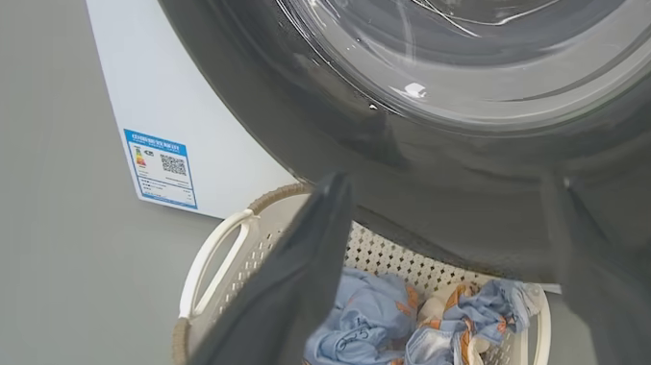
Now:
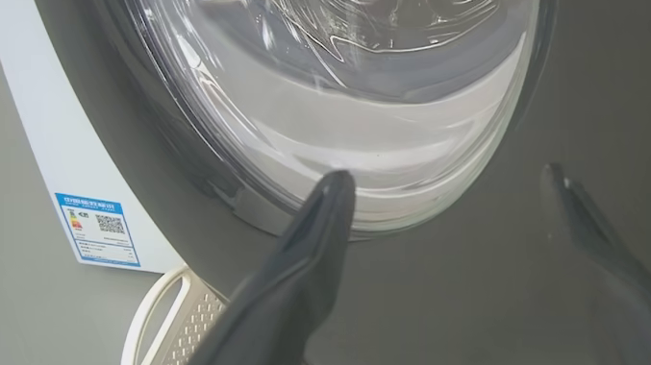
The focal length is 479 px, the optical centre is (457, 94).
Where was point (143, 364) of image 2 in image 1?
[200, 304]
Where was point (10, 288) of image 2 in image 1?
[73, 216]
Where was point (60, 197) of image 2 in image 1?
[128, 133]
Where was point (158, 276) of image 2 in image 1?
[218, 221]
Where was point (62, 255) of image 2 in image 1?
[125, 193]
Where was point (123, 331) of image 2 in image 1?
[182, 273]
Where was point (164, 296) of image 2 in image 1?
[223, 240]
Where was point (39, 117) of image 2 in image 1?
[117, 52]
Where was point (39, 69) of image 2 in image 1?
[121, 4]
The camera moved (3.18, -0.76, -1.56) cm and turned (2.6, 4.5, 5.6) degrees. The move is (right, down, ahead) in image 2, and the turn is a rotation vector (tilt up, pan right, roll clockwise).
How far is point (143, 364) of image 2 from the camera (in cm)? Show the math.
In image 1: (200, 304)
Lens distortion: too large to triangulate
Depth ≈ 36.9 cm
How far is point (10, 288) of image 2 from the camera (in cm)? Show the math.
In image 1: (73, 216)
Lens distortion: too large to triangulate
Depth ≈ 50.3 cm
